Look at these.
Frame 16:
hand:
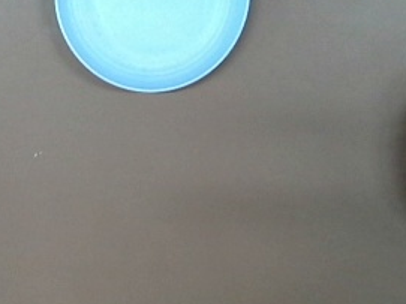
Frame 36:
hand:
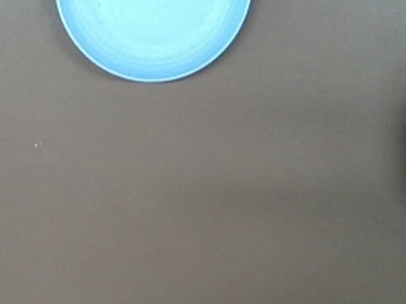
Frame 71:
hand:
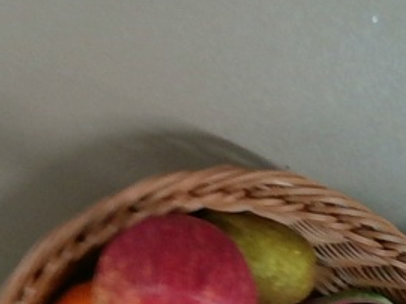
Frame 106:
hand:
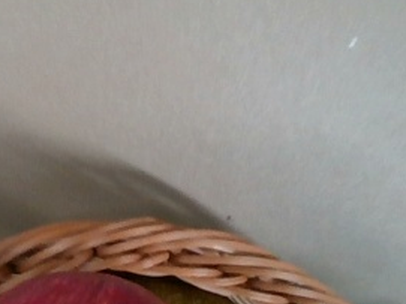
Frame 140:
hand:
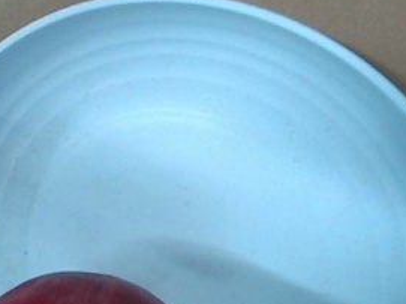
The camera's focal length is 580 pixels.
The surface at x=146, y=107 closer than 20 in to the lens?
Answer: yes
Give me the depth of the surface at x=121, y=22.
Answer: 7.3 in
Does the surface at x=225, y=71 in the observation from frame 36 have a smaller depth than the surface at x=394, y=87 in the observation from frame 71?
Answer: no
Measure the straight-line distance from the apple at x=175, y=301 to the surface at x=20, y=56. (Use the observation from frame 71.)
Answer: 6.2 in
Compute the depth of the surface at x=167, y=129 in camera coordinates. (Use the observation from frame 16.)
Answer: 25.3 in
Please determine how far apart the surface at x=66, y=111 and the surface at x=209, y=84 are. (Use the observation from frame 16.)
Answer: 6.2 in
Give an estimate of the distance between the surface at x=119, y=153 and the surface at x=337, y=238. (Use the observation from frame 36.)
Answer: 10.5 in
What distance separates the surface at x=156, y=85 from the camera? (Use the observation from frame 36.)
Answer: 24.7 in
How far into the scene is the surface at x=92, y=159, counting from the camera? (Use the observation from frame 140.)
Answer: 8.2 in
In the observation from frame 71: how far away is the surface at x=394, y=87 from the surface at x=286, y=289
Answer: 5.2 in
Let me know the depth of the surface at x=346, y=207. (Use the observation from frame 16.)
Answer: 27.0 in
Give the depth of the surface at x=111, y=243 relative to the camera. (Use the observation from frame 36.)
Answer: 26.0 in
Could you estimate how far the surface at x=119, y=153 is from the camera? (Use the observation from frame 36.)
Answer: 25.2 in
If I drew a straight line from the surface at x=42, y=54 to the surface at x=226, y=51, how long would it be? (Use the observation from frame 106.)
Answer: 3.0 in
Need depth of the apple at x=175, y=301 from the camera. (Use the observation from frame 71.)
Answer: 8.8 in
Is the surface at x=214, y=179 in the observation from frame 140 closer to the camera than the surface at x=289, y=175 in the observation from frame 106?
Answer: yes
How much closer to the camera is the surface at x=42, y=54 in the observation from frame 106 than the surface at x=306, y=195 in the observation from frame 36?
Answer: 17.6 in
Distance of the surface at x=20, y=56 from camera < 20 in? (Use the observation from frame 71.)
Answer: yes
